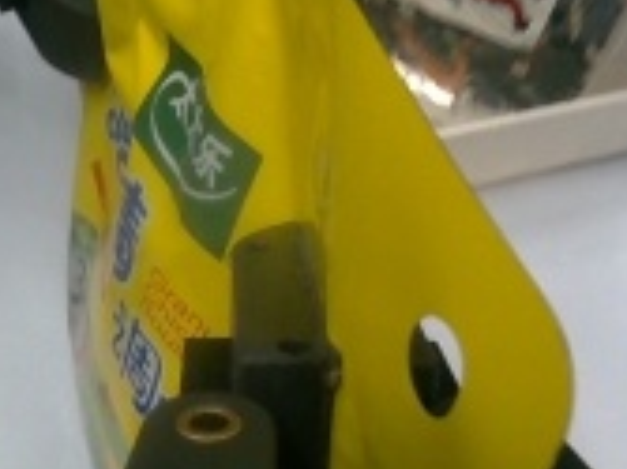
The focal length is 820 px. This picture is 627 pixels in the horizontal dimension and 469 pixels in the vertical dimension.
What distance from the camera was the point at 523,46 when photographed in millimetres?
328

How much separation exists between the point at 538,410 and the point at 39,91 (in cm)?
35.3

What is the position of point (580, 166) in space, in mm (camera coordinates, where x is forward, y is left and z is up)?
(373, -115, 29)

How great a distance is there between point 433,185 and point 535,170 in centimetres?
30.1

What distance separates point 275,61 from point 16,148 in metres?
0.284

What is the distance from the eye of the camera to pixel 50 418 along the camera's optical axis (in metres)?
0.275

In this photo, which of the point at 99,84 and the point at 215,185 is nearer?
the point at 215,185

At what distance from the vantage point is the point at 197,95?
0.107m

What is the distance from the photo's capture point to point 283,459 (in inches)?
3.17

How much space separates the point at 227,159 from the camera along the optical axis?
0.104 metres

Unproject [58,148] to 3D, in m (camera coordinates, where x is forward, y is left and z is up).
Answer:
(0.353, 0.113, 0.038)

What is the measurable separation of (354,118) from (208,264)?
0.133ft

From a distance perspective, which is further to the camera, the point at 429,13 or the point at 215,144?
the point at 429,13

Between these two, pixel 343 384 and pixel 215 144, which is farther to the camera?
pixel 215 144

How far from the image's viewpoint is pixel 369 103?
0.077 metres

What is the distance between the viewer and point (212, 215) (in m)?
0.109

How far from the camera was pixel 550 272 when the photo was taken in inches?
13.20

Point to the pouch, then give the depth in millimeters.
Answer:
(272, 91), 97 millimeters
